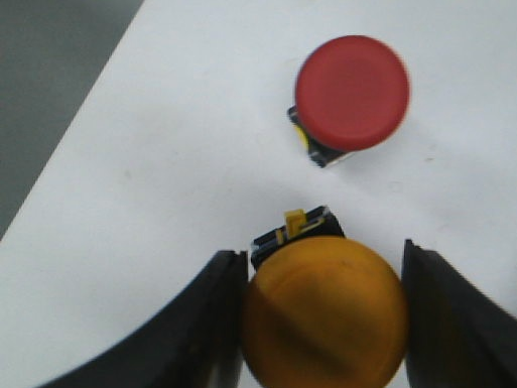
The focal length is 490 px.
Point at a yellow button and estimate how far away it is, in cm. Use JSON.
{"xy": [326, 313], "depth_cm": 11.0}
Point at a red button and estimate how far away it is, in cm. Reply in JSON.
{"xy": [353, 89], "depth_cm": 15.7}
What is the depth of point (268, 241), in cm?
14.3
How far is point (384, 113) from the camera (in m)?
0.157
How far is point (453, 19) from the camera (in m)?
0.237
